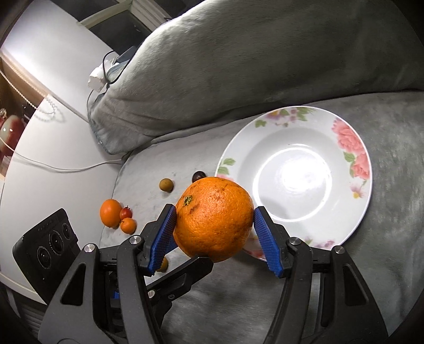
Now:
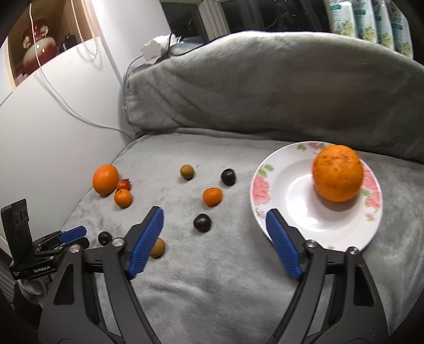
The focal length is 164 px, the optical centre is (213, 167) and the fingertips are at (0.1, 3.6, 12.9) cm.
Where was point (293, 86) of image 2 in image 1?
[224, 62]
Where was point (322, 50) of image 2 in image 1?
[236, 7]
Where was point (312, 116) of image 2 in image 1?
[262, 81]
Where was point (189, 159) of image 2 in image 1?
[168, 170]
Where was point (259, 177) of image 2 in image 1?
[221, 176]
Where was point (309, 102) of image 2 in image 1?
[251, 69]
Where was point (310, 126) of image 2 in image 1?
[266, 93]
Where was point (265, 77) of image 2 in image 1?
[191, 68]
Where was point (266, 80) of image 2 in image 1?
[195, 69]
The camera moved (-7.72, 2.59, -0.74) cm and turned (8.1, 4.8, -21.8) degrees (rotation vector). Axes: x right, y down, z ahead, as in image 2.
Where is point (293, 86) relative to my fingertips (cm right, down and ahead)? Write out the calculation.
Match in image 1: (224, 62)
Lens distortion: too large to triangulate
Estimated depth ≈ 20.2 cm
Right of the camera ≈ 12.1 cm
Down from the camera ≈ -12.0 cm
From the fingertips = (right, down, depth) − fingertips = (12.1, -12.0, 20.2) − (0.1, 3.6, 12.9) = (12.0, -15.6, 7.3) cm
Between the fingers? no
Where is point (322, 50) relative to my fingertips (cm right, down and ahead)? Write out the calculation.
Match in image 1: (236, 7)
Lens distortion: too large to triangulate
Estimated depth ≈ 14.4 cm
Right of the camera ≈ 15.2 cm
Down from the camera ≈ -16.2 cm
From the fingertips = (right, down, depth) − fingertips = (15.2, -16.2, 14.4) − (0.1, 3.6, 12.9) = (15.1, -19.8, 1.5) cm
Between the fingers? no
